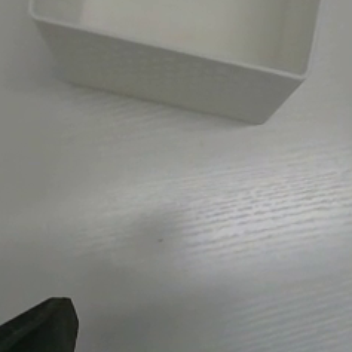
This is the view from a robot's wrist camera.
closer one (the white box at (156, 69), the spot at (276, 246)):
The white box at (156, 69)
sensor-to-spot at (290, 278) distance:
33.8 centimetres
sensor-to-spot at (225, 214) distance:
34.1 centimetres
